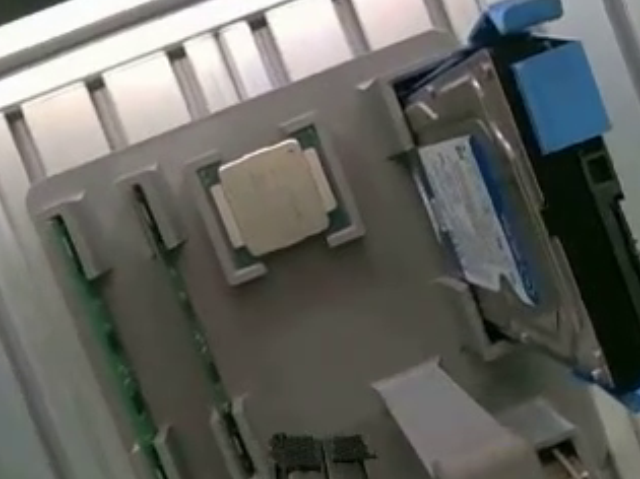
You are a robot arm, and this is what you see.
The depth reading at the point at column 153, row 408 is 14 inches.
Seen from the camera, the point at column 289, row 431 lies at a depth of 15 inches.
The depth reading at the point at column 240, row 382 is 14 inches.
